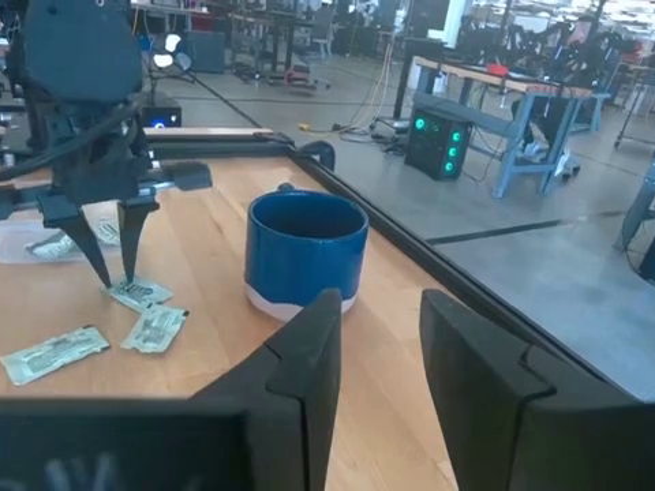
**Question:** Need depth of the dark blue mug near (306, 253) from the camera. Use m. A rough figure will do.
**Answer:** ~0.34 m

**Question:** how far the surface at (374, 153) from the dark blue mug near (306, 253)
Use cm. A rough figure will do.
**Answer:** ~354 cm

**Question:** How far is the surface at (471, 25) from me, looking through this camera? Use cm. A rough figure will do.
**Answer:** ~333 cm

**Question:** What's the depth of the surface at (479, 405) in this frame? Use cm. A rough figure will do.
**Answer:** ~7 cm

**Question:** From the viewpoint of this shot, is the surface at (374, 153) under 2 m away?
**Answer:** No

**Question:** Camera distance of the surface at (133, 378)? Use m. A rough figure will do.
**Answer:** ~0.30 m

